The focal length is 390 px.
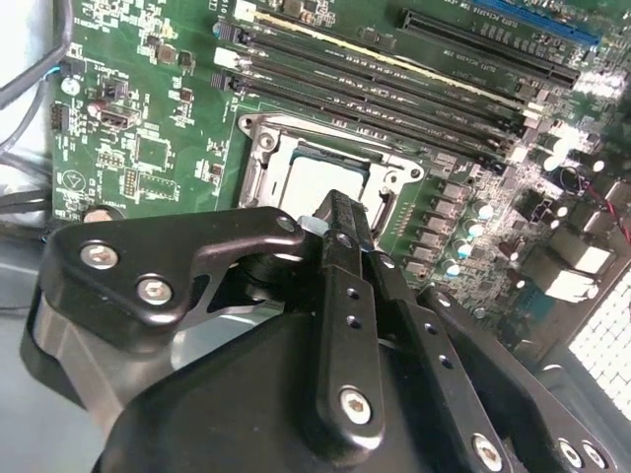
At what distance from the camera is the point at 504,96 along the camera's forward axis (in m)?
0.198

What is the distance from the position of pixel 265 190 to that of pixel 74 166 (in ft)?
0.348

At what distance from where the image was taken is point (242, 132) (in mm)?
206

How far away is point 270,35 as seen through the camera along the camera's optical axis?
0.181m

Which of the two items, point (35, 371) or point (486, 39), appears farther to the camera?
point (486, 39)

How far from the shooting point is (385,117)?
20.1cm

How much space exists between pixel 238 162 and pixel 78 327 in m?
0.156

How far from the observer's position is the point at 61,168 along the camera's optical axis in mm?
213

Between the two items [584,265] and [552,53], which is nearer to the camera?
[552,53]

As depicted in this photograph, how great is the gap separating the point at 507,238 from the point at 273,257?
18.4cm

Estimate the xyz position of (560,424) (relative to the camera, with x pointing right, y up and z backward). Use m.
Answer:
(0.054, -0.041, -0.084)

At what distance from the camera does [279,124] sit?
19.9cm

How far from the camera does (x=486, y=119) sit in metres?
0.200

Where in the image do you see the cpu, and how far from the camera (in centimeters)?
(305, 177), 20.9 centimeters

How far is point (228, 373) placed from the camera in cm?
6.6

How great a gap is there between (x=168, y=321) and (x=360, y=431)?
0.036 metres

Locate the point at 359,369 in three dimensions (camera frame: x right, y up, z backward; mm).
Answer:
(8, -24, -70)

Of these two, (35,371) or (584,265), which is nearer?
(35,371)
